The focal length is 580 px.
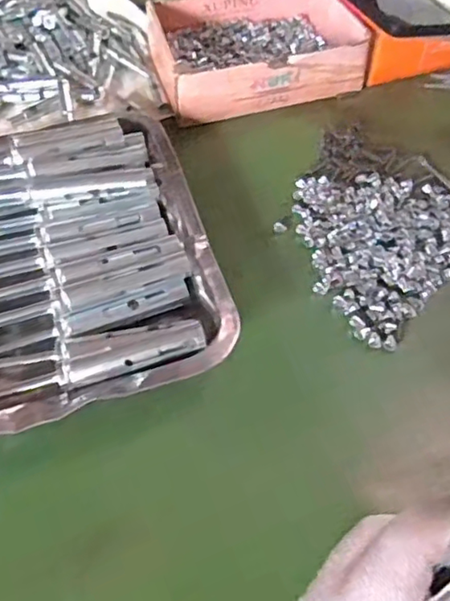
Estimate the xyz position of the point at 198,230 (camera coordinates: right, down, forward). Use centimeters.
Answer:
(-1.9, -4.8, 39.6)

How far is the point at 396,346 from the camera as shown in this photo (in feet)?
1.243

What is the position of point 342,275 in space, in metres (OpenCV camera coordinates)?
(0.081, -0.018, 0.407)

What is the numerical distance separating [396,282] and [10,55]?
1.360ft

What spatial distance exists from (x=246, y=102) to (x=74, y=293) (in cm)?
23.6

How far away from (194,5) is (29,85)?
17.5 centimetres

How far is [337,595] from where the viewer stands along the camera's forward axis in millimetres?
218

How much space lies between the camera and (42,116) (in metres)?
0.504

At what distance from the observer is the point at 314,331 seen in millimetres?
393

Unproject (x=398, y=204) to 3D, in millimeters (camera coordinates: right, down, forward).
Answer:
(130, -72, 441)

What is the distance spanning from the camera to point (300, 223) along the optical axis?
435mm

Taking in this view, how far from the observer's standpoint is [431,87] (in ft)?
1.681

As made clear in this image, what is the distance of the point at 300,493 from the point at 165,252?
0.171 meters

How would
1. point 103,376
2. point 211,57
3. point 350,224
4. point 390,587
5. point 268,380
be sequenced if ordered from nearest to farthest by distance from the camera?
point 390,587, point 103,376, point 268,380, point 350,224, point 211,57

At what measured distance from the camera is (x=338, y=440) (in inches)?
14.65

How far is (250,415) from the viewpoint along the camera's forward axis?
0.381m

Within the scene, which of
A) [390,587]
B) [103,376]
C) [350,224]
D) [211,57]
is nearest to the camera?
[390,587]

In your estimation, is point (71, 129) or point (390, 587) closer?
point (390, 587)

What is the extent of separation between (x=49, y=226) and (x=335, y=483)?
0.812ft

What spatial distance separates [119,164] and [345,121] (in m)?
0.197

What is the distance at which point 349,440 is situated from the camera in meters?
0.371

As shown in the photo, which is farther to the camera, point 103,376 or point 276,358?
point 276,358

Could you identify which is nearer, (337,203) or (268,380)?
(268,380)
